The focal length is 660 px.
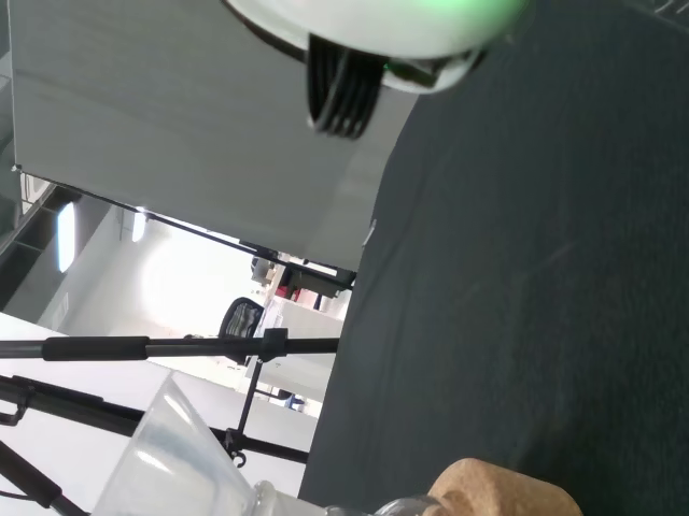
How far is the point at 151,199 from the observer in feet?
6.640

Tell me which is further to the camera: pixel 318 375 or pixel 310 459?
pixel 318 375

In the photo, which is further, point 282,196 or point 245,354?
point 282,196

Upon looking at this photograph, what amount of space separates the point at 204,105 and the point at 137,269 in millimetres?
4669

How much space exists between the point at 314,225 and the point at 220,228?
32.8cm

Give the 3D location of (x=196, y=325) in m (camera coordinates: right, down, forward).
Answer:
(-1.336, 0.587, 5.835)

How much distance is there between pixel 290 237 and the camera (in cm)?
208.3

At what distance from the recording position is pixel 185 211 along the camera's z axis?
205.0 centimetres

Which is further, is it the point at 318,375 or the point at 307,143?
the point at 318,375

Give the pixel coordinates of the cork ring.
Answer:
[505,493]

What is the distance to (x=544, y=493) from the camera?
0.196 metres

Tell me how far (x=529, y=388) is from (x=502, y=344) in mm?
44

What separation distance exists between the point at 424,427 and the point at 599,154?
0.569ft

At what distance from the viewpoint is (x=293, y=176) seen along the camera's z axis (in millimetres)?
1804

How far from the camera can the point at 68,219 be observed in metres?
5.828

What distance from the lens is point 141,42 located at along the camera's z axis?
4.814 feet

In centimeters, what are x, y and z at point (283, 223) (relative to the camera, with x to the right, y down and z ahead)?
(-19.6, -11.2, 202.0)

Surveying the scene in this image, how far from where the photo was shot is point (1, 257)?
5130 millimetres
